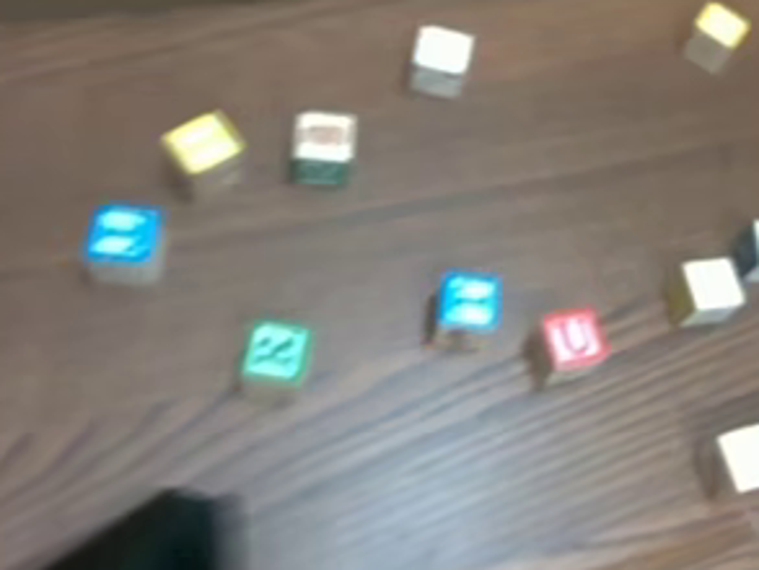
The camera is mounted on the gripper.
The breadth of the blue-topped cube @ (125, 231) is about 3.8 cm.
